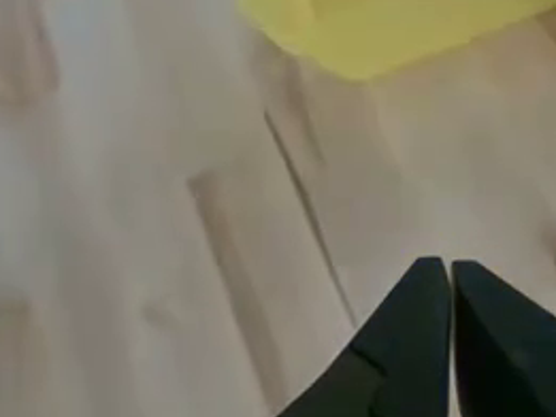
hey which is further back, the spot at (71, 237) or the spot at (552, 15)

The spot at (71, 237)

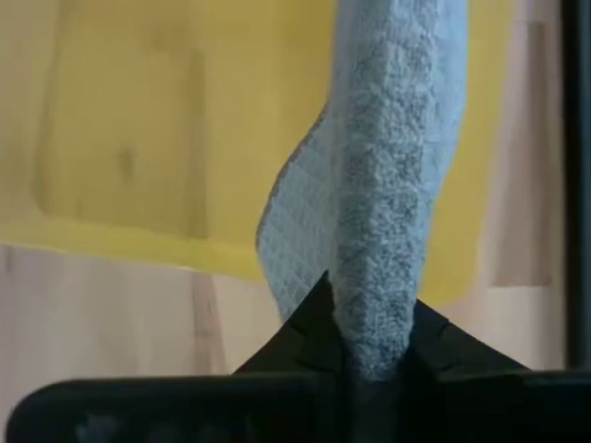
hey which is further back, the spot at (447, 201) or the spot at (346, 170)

The spot at (447, 201)

